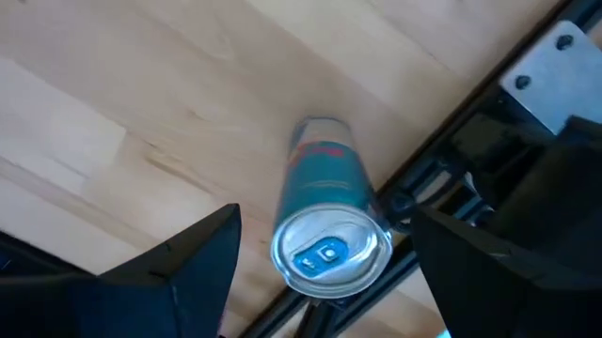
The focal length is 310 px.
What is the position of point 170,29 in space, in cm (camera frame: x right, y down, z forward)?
(-9.4, -10.1, 22.0)

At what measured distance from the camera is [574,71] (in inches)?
7.73

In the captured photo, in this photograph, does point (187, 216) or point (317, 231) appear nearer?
point (317, 231)

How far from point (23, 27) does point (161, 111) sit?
0.11m

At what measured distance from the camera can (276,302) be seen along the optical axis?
1.079 feet

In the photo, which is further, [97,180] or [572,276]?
[97,180]

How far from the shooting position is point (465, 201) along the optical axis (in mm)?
245

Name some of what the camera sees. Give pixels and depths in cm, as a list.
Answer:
- slim teal can [324,225]: 11.4 cm

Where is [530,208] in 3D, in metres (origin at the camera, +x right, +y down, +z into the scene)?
(0.097, 0.017, 0.128)

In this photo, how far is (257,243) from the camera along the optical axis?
299 mm

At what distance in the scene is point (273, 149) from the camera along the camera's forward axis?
0.837 ft

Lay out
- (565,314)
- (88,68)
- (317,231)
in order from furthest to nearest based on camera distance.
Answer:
(88,68) > (317,231) > (565,314)

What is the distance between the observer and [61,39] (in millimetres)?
228

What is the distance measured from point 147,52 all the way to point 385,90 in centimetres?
18.0

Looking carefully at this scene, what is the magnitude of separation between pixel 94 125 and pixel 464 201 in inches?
12.27

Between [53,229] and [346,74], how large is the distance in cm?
32.6

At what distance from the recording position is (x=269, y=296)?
1.077 ft

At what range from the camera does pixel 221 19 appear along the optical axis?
0.21 m
